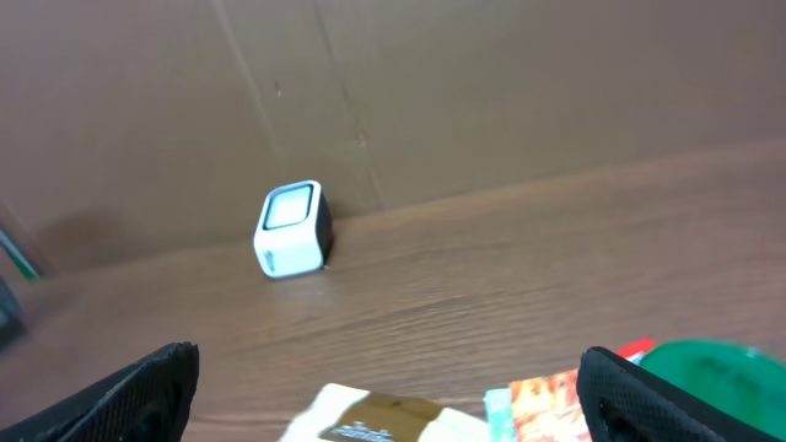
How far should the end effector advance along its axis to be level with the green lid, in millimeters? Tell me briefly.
59 mm in the pointing direction.
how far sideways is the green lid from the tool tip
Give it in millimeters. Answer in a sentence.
I'd say 148 mm to the right.
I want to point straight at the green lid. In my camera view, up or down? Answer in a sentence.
Move down in the image.
